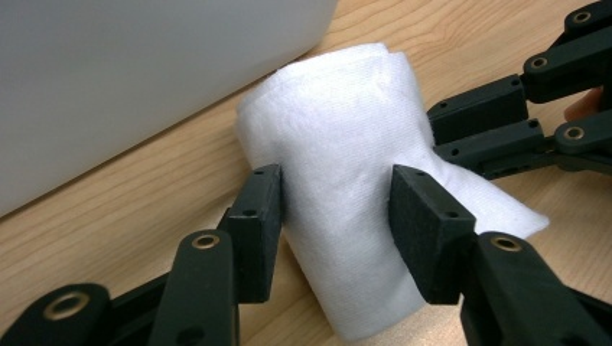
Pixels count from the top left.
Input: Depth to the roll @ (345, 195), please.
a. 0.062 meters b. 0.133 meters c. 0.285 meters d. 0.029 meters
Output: b
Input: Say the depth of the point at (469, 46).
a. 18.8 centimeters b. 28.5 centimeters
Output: b
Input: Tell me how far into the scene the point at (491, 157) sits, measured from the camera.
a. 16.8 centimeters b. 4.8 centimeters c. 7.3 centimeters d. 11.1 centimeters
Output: a
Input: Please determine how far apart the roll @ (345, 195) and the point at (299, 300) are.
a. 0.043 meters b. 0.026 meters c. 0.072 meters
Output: c
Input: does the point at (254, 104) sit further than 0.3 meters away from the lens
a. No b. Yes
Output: a
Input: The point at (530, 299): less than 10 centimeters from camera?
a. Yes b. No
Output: a
